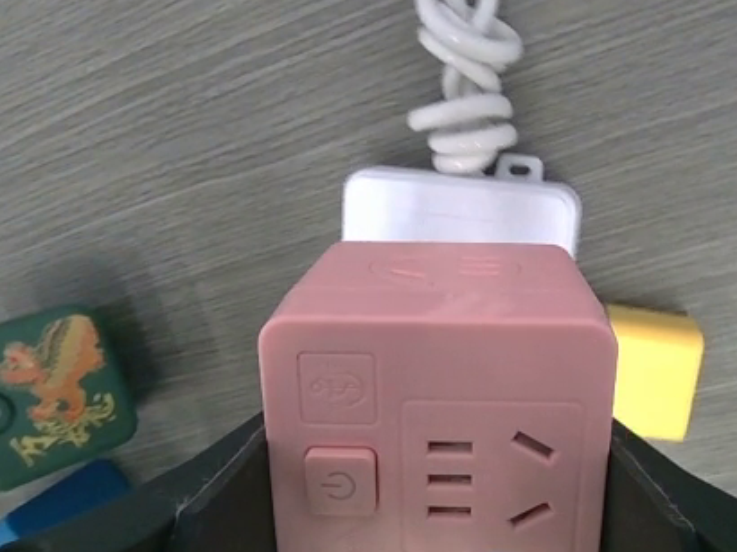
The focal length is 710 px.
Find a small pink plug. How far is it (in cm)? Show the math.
Position in the image: (439, 376)
Endpoints: (267, 426), (610, 431)
Apparent size = √((610 - 267)² + (431 - 426)²) = 343 px
Physical size ≈ 5.6 cm
Depth = focal length · physical size / apparent size = 710 · 5.6 / 343 = 11.6 cm
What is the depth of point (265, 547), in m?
0.12
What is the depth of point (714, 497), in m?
0.10
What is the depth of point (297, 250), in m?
0.28
